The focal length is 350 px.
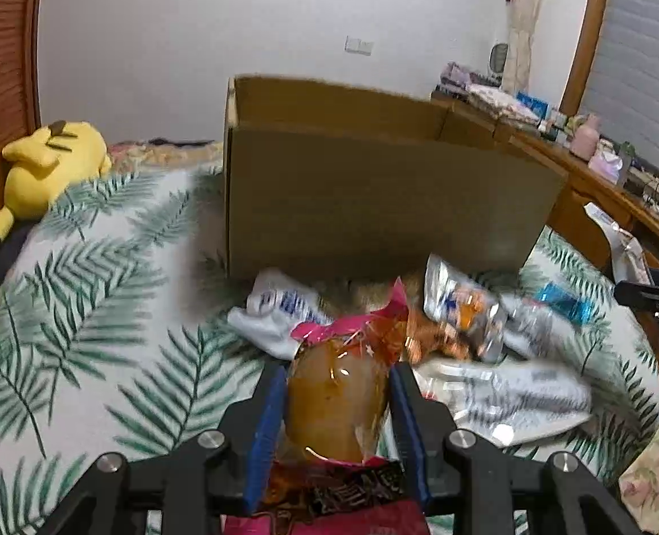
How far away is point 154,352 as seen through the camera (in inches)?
7.83

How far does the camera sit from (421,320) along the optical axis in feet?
0.730

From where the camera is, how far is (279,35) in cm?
162.4

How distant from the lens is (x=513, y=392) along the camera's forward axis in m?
0.199

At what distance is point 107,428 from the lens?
15.0 centimetres

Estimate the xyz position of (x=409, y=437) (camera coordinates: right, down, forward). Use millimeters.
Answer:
(20, 43, 80)

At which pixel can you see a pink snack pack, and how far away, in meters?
(337, 405), 0.103 meters

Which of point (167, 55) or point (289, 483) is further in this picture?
point (167, 55)

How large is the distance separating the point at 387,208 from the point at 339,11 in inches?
78.05

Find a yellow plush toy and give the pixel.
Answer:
[46, 160]

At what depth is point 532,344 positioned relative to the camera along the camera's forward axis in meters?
0.248

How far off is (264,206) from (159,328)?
0.356 feet

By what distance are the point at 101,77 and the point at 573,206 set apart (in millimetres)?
2442

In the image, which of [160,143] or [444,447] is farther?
[160,143]

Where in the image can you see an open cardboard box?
(377,200)

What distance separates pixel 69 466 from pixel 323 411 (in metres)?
0.151

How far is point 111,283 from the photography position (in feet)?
0.779

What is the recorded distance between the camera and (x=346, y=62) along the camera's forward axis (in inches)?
72.57

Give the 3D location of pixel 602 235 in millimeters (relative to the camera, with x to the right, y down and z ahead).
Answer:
(1119, -145, 1119)

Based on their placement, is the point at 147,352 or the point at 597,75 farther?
the point at 597,75
